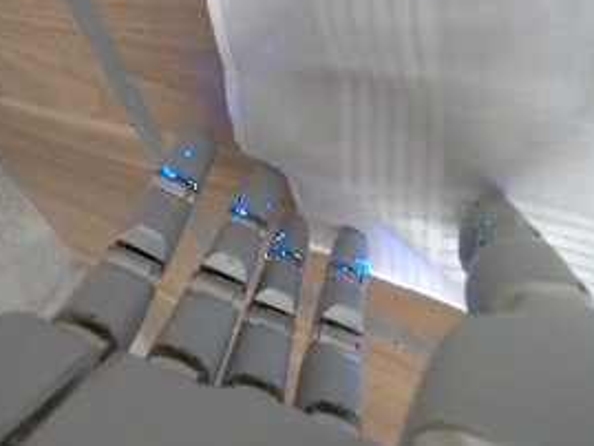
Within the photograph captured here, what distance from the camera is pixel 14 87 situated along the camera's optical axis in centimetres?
24.4

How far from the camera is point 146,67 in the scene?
183 mm

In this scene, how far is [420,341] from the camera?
0.699 ft

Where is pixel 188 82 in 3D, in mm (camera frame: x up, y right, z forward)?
(46, -39, 177)

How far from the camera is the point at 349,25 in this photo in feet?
0.402

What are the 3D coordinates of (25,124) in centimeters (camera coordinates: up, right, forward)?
(5.0, -15.3, 26.7)

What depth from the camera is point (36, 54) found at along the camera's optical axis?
21.2 cm

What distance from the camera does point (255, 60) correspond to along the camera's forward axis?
0.459ft

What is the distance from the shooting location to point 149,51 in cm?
17.6

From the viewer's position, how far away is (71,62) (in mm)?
204

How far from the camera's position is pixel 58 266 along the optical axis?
390mm
